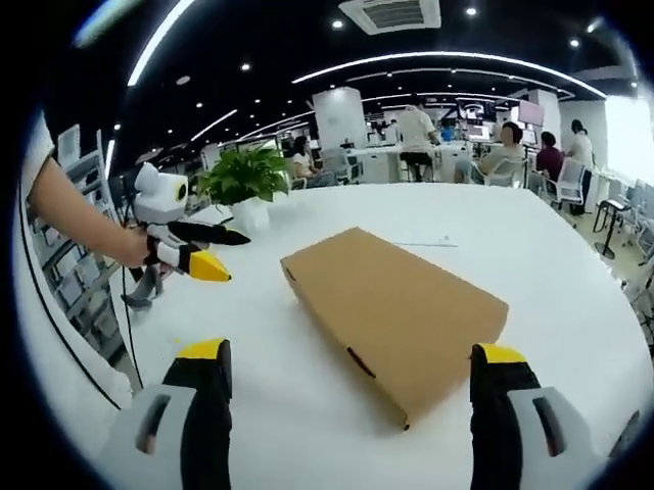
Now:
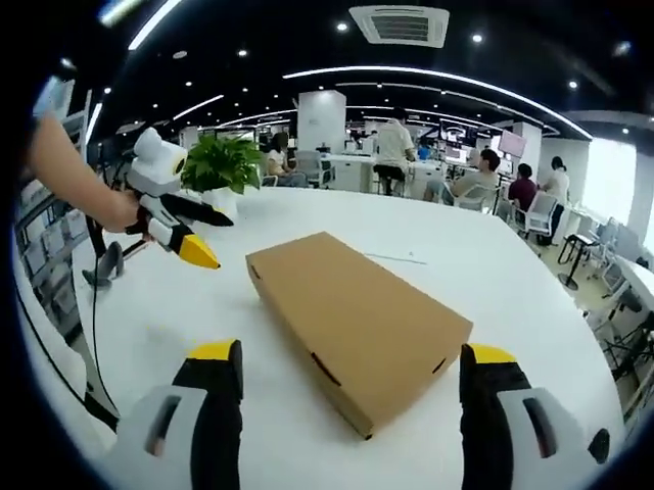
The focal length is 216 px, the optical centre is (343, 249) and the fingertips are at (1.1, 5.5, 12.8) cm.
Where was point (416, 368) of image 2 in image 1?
[451, 354]
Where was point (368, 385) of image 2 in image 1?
[402, 375]
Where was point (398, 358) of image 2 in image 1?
[432, 346]
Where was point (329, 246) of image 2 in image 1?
[360, 241]
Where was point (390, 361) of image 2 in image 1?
[425, 350]
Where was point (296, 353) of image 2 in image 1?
[334, 349]
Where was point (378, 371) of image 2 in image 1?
[412, 361]
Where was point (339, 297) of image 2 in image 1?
[372, 290]
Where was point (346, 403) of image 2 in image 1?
[382, 395]
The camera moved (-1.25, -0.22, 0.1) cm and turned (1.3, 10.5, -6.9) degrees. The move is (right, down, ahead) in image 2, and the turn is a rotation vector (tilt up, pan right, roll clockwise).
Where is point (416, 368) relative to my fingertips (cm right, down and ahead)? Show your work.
Match in image 1: (451, 354)
Lens distortion: too large to triangulate
Depth ≈ 15.5 cm
Right of the camera ≈ 6.1 cm
Down from the camera ≈ 10.0 cm
Offset = (right, down, depth) − fingertips = (6.1, 10.0, 15.5) − (1.1, 5.5, 12.8) = (5.0, 4.5, 2.7) cm
Between the fingers? no
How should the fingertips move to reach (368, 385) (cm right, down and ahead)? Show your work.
Match in image 1: (402, 375)
Lens distortion: too large to triangulate
Depth ≈ 14.2 cm
Right of the camera ≈ 1.9 cm
Down from the camera ≈ 10.5 cm
Offset = (right, down, depth) − fingertips = (1.9, 10.5, 14.2) − (1.1, 5.5, 12.8) = (0.8, 5.0, 1.4) cm
Between the fingers? no
